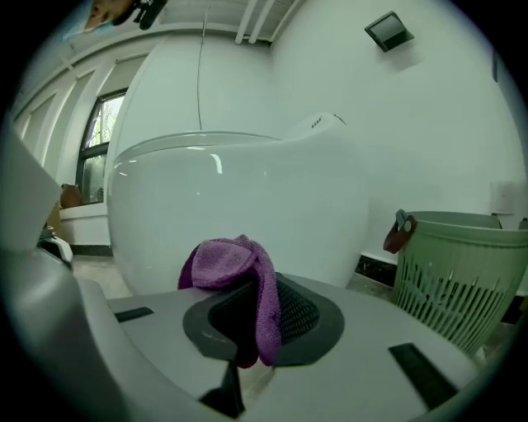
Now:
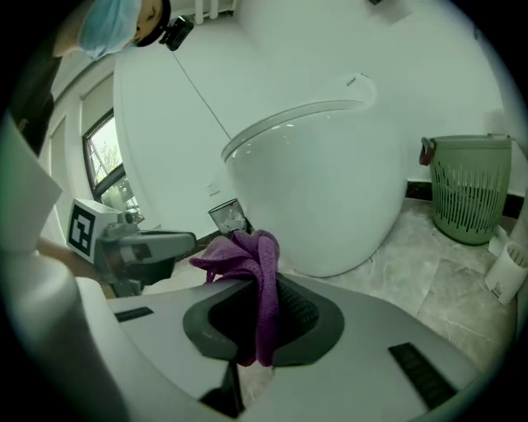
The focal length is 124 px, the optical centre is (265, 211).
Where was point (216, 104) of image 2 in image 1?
[207, 121]
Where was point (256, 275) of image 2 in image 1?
on the gripper
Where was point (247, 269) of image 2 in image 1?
on the gripper
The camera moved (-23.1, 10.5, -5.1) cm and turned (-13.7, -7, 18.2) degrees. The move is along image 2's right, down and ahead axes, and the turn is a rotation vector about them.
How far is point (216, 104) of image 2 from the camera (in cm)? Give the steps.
Match in image 1: (207, 121)
Lens distortion: too large to triangulate
Depth by eye ≈ 78.6 cm
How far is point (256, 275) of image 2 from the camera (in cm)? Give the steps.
Match in image 1: it moves with the camera, so can't triangulate
Depth by eye ≈ 9.6 cm
